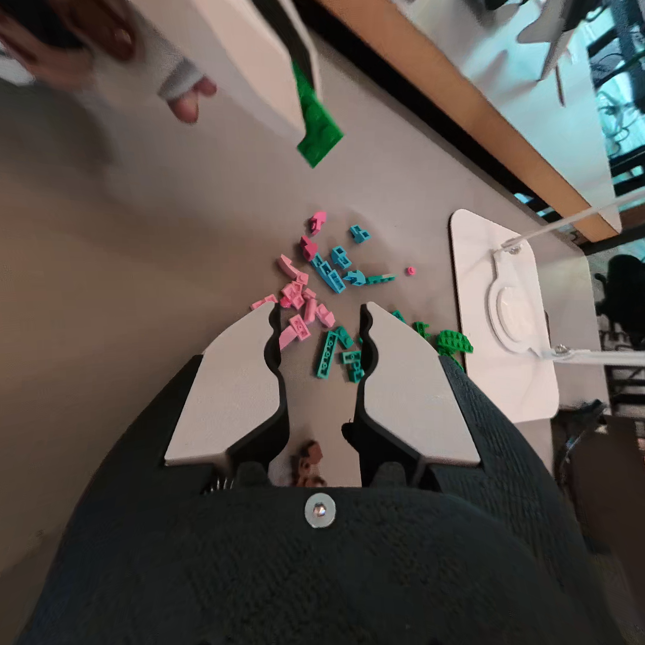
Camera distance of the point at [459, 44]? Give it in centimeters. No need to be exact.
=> Approximately 26 cm
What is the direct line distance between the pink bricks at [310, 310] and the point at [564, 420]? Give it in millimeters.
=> Approximately 372 mm
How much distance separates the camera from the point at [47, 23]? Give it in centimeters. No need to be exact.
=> Approximately 9 cm
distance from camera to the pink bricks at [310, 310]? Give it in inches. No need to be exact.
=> Approximately 7 in
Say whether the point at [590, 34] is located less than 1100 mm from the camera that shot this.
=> No
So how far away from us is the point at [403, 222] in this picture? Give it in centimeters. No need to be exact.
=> Approximately 25 cm
